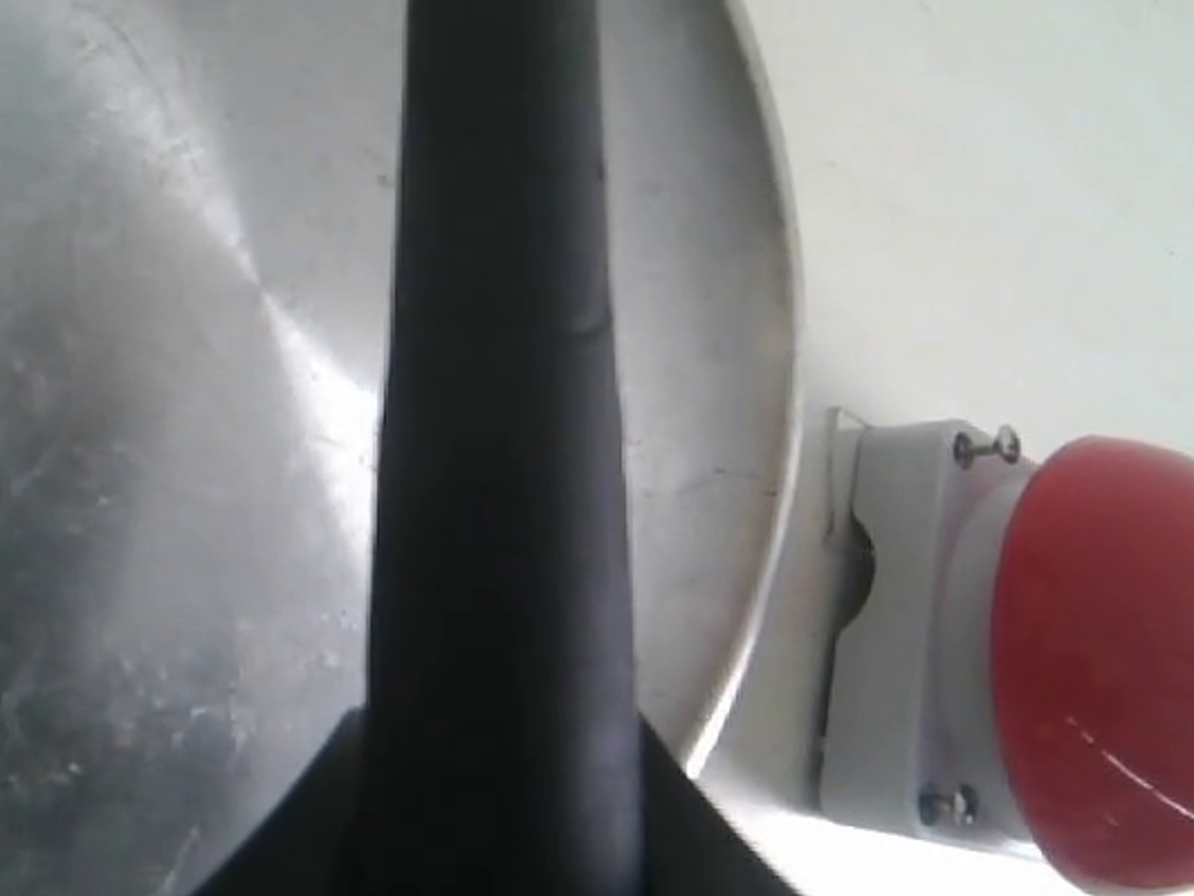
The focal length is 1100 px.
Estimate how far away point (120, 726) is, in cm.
13.7
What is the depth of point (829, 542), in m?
0.23
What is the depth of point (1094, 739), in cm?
19.7
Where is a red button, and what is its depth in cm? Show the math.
Pixel: (1105, 573)
Endpoints: (1101, 439), (1101, 890)
Span in the image = 890 − 439 = 451 px
Actual span ≈ 8.6 cm
Depth = focal length × actual span / span in the image = 1100 × 8.6 / 451 = 21.0 cm
